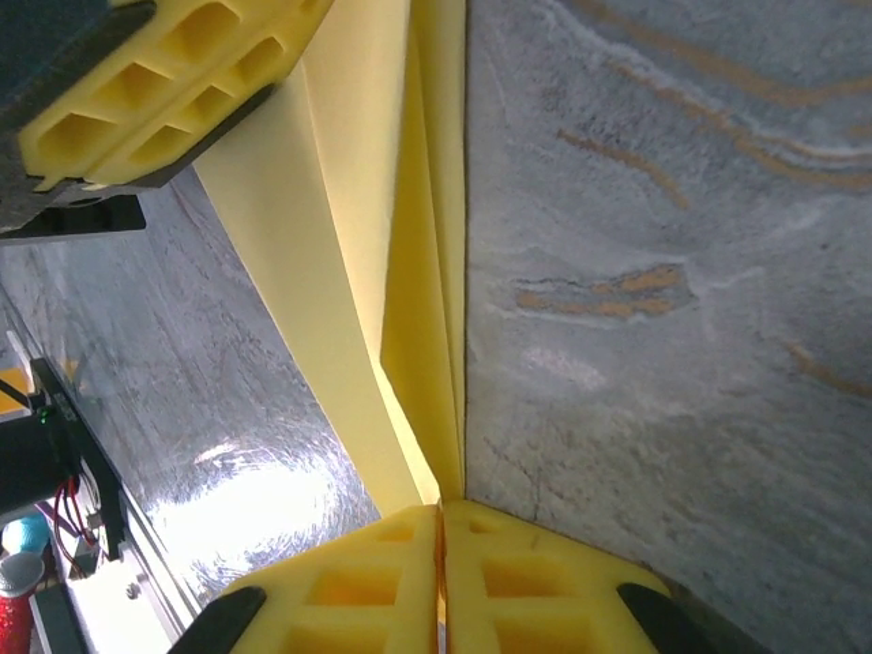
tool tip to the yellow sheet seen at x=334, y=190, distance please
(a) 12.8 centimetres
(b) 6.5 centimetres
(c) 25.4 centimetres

b

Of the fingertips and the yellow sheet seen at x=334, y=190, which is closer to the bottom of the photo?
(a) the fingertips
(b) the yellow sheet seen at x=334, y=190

a

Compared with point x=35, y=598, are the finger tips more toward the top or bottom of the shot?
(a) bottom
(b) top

b

